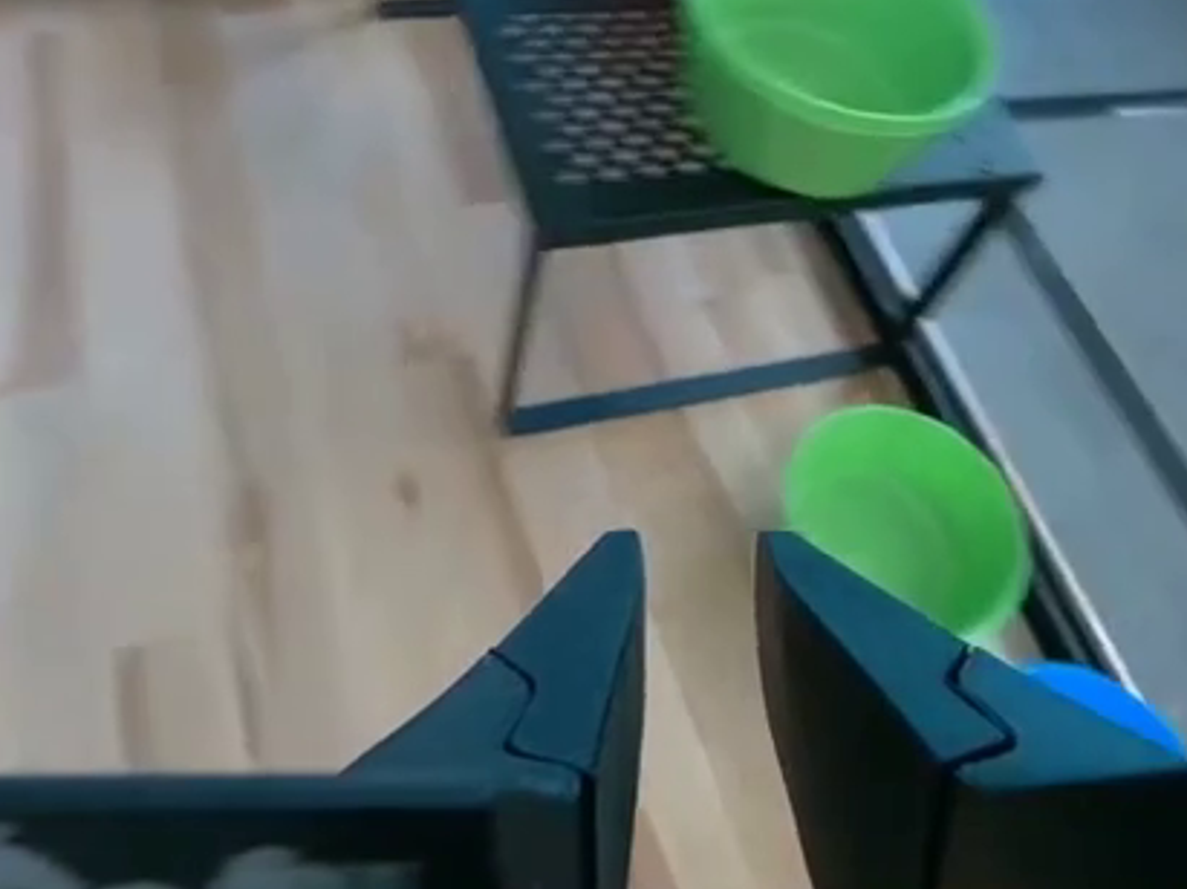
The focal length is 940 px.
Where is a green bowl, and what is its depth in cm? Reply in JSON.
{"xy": [902, 503], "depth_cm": 48.1}
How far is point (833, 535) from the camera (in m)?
0.465
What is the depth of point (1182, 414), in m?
1.753
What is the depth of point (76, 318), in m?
0.439
